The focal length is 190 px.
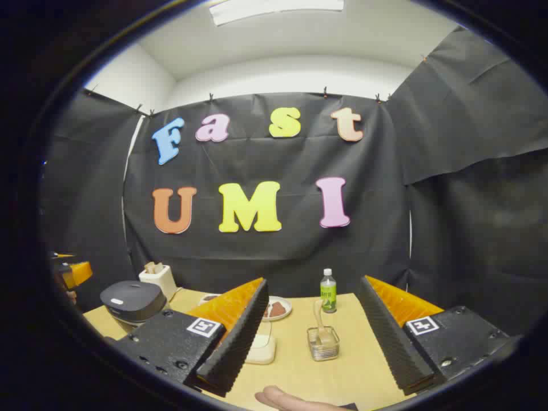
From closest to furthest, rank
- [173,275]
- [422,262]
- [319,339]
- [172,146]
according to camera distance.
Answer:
[319,339]
[422,262]
[173,275]
[172,146]

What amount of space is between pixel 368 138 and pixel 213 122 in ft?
3.42

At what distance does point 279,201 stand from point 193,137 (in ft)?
2.54

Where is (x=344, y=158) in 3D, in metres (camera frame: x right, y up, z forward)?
(0.423, 0.334, 1.038)

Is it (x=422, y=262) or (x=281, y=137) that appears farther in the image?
(x=281, y=137)

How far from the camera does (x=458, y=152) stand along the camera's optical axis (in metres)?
0.46

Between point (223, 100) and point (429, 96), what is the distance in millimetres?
1341

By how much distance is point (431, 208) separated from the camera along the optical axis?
69.2 cm

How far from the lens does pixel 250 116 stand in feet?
3.58

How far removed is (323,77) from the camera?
3.846 ft

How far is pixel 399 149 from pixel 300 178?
0.70 meters

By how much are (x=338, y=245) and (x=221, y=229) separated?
26.69 inches

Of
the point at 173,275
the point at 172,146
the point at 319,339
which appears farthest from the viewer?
the point at 172,146

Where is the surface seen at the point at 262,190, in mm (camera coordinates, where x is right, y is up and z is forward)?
(-69, 98, 1056)

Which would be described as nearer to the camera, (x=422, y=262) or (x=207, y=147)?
(x=422, y=262)

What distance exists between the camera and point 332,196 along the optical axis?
39.79 inches

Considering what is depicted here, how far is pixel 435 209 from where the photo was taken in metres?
0.66

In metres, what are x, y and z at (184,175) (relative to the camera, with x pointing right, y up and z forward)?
(-0.588, 0.215, 1.066)

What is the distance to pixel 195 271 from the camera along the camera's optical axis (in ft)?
3.18

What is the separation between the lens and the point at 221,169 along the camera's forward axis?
3.510 feet

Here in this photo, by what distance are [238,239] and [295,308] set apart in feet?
1.73

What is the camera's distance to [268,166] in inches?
41.99

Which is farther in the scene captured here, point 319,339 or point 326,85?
point 326,85
